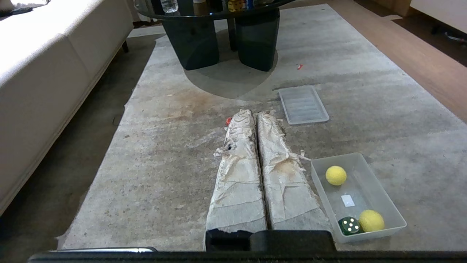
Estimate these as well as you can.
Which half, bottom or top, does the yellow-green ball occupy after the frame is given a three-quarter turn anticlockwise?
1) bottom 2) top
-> 1
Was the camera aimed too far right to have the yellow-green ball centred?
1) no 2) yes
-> 1
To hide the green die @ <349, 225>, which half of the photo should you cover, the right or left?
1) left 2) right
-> 2
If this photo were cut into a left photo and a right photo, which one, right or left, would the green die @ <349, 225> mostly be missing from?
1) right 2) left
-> 2
